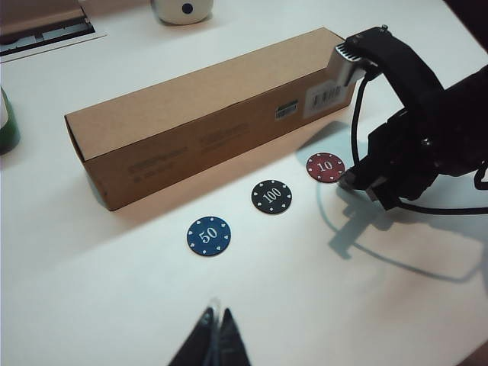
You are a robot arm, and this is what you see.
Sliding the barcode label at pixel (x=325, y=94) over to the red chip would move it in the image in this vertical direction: down.
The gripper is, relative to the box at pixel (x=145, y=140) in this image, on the right.
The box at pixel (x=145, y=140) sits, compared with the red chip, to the left in the photo.
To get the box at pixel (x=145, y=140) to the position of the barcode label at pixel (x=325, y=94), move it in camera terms 17 cm right, 6 cm up and 9 cm forward.
